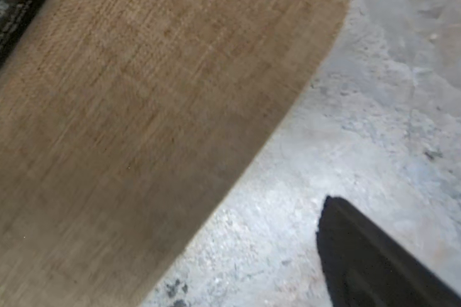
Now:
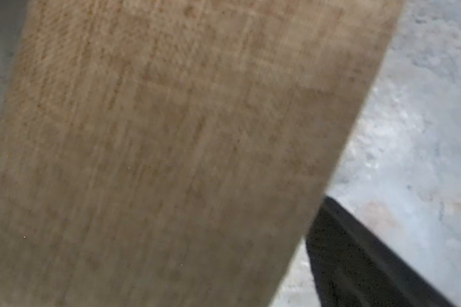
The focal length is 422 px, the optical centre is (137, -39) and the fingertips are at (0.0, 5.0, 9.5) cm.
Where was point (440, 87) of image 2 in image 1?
[364, 146]
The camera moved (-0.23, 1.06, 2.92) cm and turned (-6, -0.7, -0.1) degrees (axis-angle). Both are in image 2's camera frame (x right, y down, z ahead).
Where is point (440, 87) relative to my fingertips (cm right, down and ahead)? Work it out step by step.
Same point in image 1: (364, 146)
Lens distortion: small
Without the rotation = (364, 146) rotated by (6, 0.7, 0.1) degrees = (361, 97)
Parallax in x = 361 - 440 = -79 px
Pixels from centre = 361 - 137 = 224 px
Depth = (focal length · move right - pixels from centre · move ahead) / parallax = (422 · (-0.23) - 224 · 2.92) / (-79) = (-97.06 - 654.08) / (-79) = -751.14 / (-79) = 9.5 cm
Right of the camera ≈ 6.9 cm
Down from the camera ≈ 2.7 cm
Offset = (right, down, depth) - fingertips = (6.9, 2.7, 9.5) - (0.0, 5.0, 9.5) = (6.9, -2.3, 0.0) cm
Between the fingers? no
